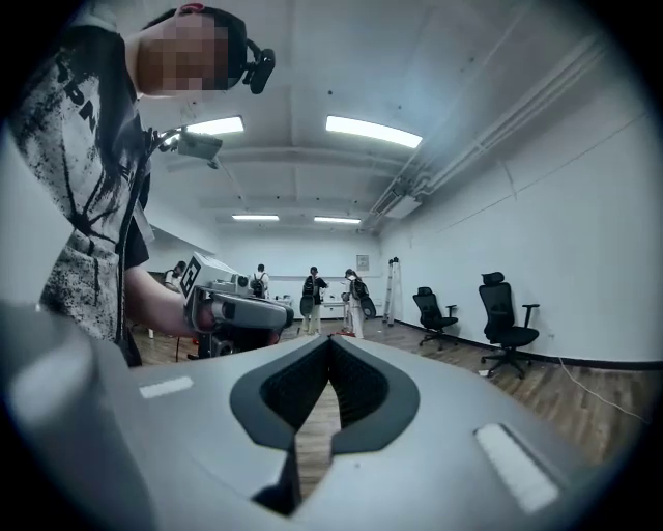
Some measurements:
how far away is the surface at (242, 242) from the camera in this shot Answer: 4647 millimeters
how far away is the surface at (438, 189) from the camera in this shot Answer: 2671 millimeters
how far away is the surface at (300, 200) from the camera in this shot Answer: 3977 millimeters
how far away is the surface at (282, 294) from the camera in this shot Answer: 4569 millimeters
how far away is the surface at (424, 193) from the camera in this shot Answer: 2629 millimeters
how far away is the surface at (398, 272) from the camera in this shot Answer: 4226 millimeters
